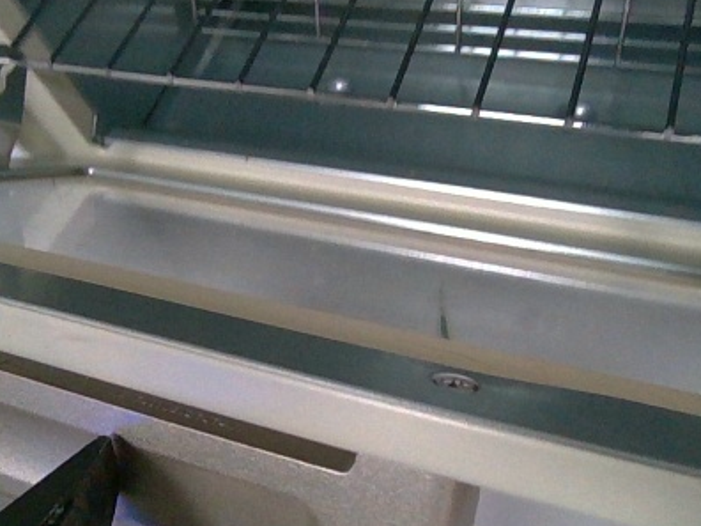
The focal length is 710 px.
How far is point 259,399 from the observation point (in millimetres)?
82

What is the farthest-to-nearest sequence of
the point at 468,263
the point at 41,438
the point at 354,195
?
the point at 354,195 > the point at 468,263 > the point at 41,438

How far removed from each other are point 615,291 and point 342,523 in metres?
0.14

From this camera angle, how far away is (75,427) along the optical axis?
100 millimetres

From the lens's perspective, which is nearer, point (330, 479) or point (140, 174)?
point (330, 479)

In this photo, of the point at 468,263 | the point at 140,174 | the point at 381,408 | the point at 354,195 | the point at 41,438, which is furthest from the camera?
the point at 140,174

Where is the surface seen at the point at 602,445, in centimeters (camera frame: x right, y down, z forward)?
(2.6, 1.9, 7.2)

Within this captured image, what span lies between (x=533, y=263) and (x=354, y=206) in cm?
6.6

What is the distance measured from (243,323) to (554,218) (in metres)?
0.16

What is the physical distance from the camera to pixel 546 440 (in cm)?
7.2

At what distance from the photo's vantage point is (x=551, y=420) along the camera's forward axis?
76 millimetres

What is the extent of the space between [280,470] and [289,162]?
185mm

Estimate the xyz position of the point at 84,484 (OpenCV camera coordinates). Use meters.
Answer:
(-0.032, 0.027, 0.084)

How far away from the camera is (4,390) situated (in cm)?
10.2

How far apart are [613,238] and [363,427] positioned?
0.17 metres

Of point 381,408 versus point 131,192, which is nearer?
point 381,408

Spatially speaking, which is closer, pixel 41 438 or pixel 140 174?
pixel 41 438

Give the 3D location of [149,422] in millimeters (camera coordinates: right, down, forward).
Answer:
(-27, 22, 93)

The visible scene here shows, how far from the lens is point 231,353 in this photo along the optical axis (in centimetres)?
8.4

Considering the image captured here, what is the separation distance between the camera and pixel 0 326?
92 millimetres

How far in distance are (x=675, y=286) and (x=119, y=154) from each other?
21.3 cm

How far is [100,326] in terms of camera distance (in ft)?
0.29

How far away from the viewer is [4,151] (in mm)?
264
